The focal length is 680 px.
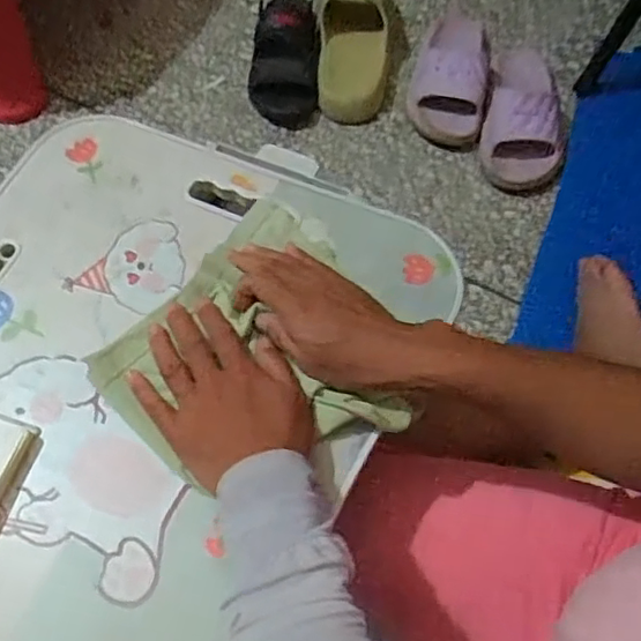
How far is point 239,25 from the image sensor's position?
0.972 m

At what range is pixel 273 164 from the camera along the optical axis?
0.603 metres

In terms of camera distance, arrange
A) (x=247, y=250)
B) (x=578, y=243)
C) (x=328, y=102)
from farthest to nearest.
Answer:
(x=328, y=102) > (x=578, y=243) > (x=247, y=250)

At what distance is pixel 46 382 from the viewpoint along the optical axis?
0.482 m

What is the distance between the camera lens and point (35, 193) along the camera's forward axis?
557mm

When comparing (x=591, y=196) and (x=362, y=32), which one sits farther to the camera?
(x=362, y=32)

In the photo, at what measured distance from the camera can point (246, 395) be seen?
46.9 centimetres

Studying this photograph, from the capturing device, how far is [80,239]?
1.784ft

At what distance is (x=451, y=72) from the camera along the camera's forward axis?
861 mm

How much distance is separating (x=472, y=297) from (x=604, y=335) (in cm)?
14.7

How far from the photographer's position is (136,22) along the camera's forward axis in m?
0.945

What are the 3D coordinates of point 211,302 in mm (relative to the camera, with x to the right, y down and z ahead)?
(-83, -14, 507)

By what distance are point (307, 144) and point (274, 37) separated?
15.4cm

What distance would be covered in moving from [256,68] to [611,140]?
0.452 meters

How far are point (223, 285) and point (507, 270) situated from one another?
40.9 centimetres

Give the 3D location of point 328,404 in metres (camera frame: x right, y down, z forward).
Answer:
(0.004, 0.059, 0.468)

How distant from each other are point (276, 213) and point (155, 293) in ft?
0.393

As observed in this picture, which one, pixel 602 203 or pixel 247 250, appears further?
pixel 602 203

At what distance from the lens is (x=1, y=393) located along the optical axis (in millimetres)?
474

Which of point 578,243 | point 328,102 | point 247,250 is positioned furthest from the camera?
point 328,102

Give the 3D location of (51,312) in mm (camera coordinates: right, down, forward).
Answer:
(-209, -6, 510)

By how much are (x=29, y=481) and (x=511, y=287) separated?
55.9cm

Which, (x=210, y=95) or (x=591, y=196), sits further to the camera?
(x=210, y=95)
